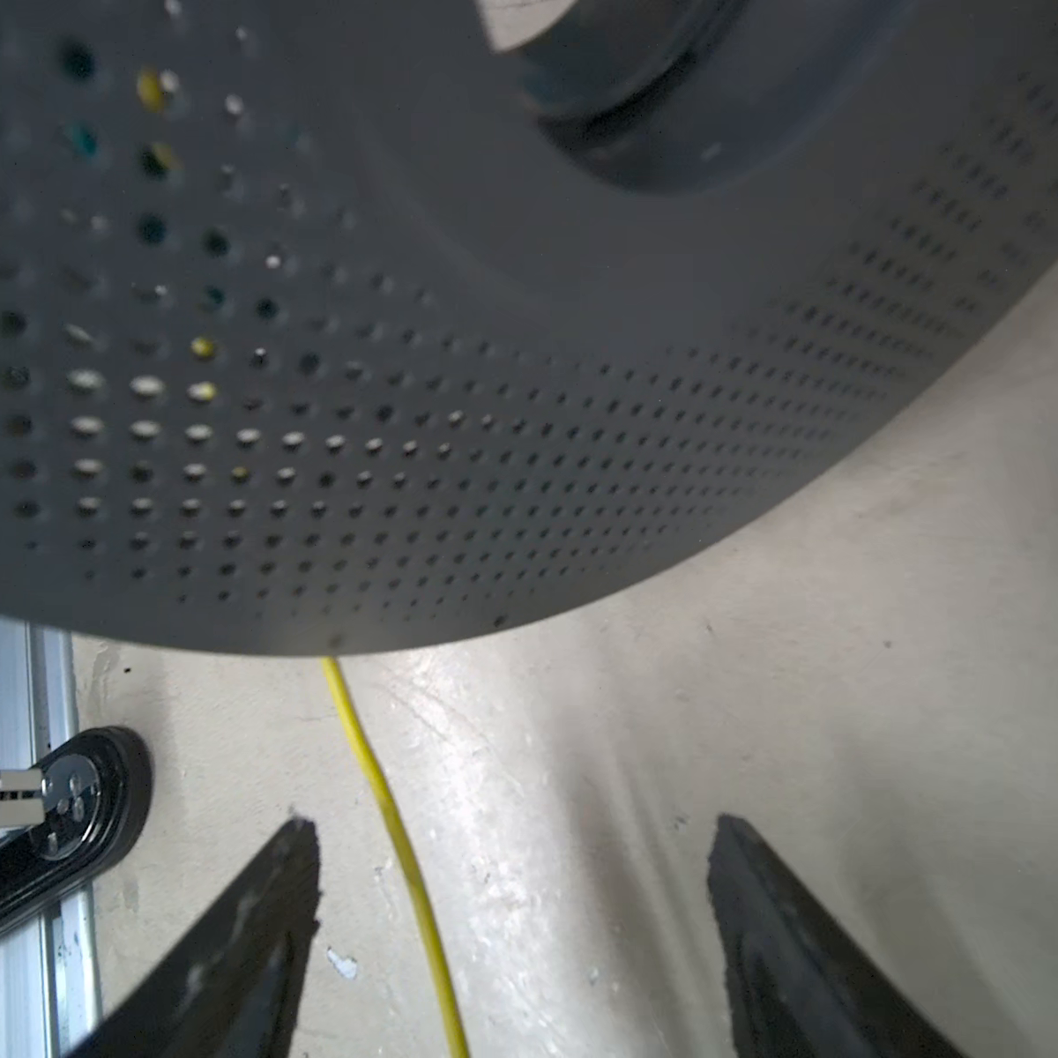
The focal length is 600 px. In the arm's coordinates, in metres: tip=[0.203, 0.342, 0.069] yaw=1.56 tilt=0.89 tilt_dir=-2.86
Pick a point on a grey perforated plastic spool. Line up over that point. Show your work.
Grey perforated plastic spool: at (262, 368)
Spot straight below the gripper: (586, 829)
Gap right in the picture ≈ 0.000 m
Gap up in the picture ≈ 0.046 m
Picture right, in the arm's axes = (cos(yaw), sin(yaw)) = (cos(1.56), sin(1.56)) = (0.011, 1.000)
Picture up, in the arm's axes = (-sin(yaw), cos(yaw)) = (-1.000, 0.011)
Move = gap right × picture right + gap up × picture up = 0.000 × (0.011, 1.000) + 0.046 × (-1.000, 0.011) = (-0.046, 0.001) m
Target = tip + move = (0.203, 0.342) + (-0.046, 0.001) = (0.157, 0.343) m
Distance to move = √((-0.046)² + 0.001²) = 0.046 m
Lined up already (within 0.02 m)? 0.046 ≥ 0.02, so no
